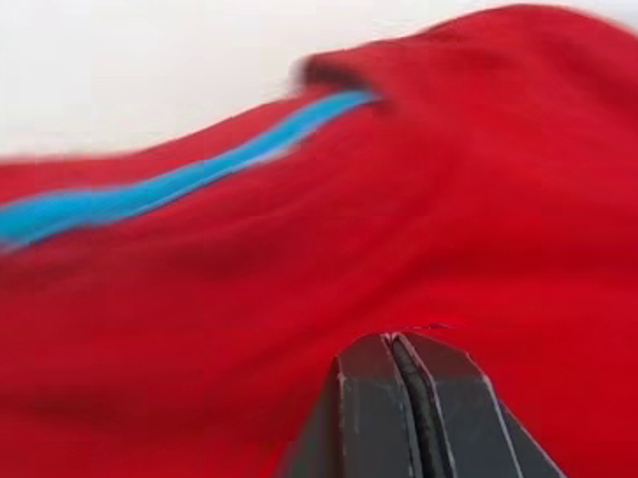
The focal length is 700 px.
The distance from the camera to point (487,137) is 17 cm.
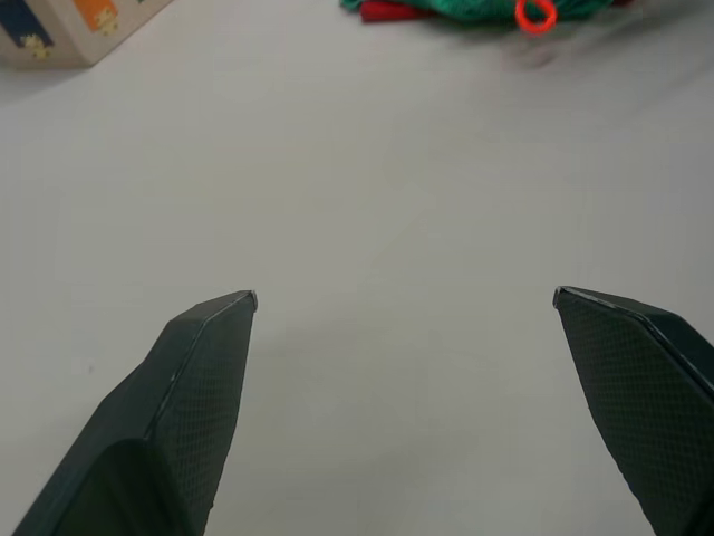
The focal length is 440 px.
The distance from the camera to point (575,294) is 9 cm.
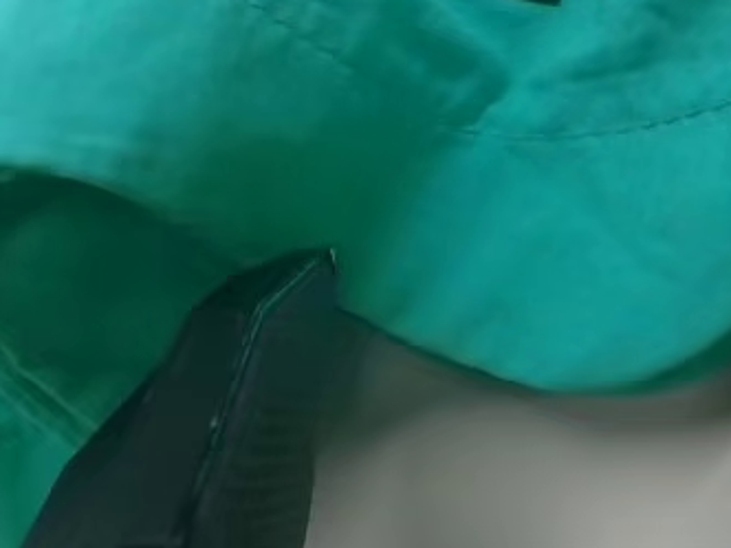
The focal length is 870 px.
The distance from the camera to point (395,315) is 10 cm.
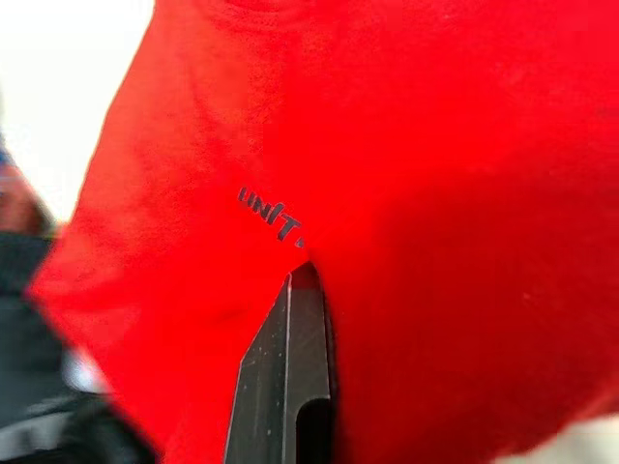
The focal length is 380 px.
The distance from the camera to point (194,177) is 14 cm.
